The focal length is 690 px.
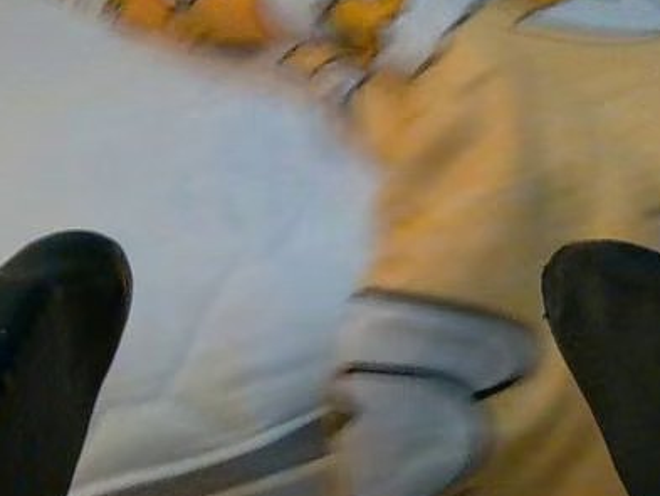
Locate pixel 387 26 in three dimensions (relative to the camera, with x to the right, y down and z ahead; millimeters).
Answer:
(42, -163, 501)

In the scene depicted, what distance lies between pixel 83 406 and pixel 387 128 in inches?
15.41

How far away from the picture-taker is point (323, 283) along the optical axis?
39.4 centimetres

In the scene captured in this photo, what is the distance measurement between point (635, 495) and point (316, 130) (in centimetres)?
45.8

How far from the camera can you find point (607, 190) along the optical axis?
1.296 feet

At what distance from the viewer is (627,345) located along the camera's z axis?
8.9 centimetres

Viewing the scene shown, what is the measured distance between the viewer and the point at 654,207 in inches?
15.83

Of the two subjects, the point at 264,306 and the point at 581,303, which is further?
the point at 264,306

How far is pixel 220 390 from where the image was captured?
0.367 m

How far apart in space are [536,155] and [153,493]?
0.273m

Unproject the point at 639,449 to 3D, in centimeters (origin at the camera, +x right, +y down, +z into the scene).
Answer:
(3.7, 2.4, 8.7)

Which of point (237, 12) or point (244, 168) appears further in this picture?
point (237, 12)

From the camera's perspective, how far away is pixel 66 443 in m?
0.082

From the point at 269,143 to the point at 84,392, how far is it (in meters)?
0.444

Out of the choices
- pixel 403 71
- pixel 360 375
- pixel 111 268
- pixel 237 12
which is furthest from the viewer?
pixel 237 12

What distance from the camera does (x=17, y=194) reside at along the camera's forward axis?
52.0 centimetres

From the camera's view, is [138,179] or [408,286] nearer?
[408,286]

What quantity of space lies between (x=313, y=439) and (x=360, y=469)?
28mm

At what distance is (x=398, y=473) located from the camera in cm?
35.7

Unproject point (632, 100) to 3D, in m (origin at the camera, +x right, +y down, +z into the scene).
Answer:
(0.205, -0.101, 0.475)

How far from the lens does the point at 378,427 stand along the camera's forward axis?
0.354 meters

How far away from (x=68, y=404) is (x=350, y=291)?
0.309 metres

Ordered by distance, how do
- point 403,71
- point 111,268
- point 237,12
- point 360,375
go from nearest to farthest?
point 111,268
point 360,375
point 403,71
point 237,12
